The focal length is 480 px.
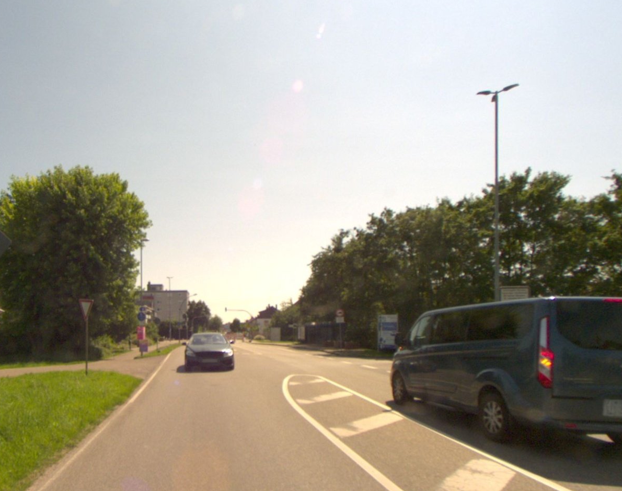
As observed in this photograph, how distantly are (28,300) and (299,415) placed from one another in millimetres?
28847

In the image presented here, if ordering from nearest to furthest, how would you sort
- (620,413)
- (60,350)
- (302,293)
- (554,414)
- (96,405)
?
(620,413) < (554,414) < (96,405) < (60,350) < (302,293)

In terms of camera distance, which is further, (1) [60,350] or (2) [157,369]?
(1) [60,350]

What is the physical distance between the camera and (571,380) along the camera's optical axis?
5803 millimetres

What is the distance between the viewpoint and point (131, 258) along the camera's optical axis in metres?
34.4

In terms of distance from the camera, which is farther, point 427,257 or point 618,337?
point 427,257

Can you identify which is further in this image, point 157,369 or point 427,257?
point 427,257

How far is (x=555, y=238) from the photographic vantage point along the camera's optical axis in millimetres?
34617

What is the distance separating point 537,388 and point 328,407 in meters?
4.67

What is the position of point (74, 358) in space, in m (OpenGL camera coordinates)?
(-15.76, -7.20, -28.54)

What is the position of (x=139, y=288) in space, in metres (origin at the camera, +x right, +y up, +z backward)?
(-13.61, -3.12, -35.70)

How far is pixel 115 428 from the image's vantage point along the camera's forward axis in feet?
23.9

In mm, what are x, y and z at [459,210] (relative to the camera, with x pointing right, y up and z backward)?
(9078, 1991, -35329)

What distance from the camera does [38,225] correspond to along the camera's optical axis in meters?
30.1

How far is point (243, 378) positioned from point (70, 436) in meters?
9.53

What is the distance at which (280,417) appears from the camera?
8.58 m

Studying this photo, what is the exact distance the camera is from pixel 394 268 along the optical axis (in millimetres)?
36439

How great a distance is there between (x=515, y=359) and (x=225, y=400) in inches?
248

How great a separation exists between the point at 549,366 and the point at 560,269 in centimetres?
3120

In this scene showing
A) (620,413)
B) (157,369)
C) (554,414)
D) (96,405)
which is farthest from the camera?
(157,369)

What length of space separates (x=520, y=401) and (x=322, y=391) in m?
6.93

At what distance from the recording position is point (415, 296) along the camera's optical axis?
34.0 metres

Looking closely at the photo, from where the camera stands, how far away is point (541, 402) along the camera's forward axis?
20.3ft
